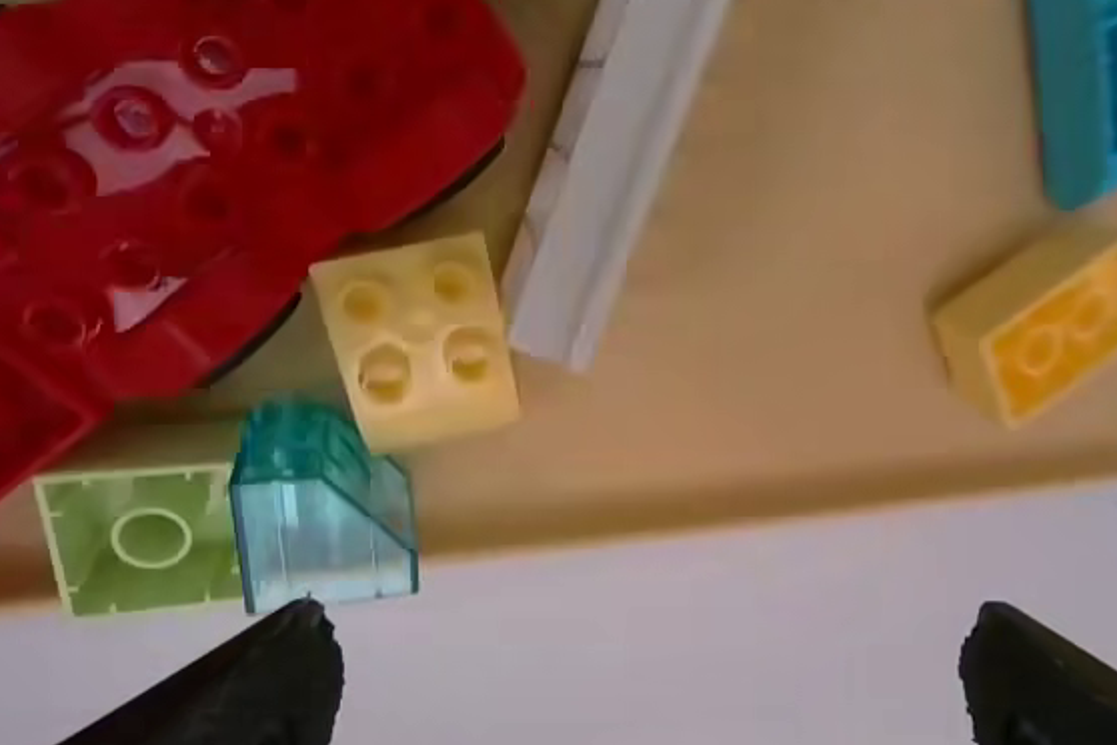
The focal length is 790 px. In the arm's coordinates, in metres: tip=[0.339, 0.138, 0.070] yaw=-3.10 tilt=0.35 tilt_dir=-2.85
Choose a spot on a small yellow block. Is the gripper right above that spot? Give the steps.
Small yellow block: at (415, 325)
Where the gripper would land: (522, 400)
Error right in the picture ≈ -0.020 m
Error up in the picture ≈ 0.019 m
Picture right, in the arm's axes = (cos(yaw), sin(yaw)) = (cos(-3.10), sin(-3.10)) = (-0.999, -0.042)
Picture up, in the arm's axes = (-sin(yaw), cos(yaw)) = (0.042, -0.999)
Move = error right × picture right + error up × picture up = -0.020 × (-0.999, -0.042) + 0.019 × (0.042, -0.999) = (0.021, -0.018) m
Goal = tip + move = (0.339, 0.138) + (0.021, -0.018) = (0.360, 0.120) m
Distance to move = √(0.021² + (-0.018)²) = 0.028 m
Lined up (within 0.02 m)? 0.028 ≥ 0.02, so no
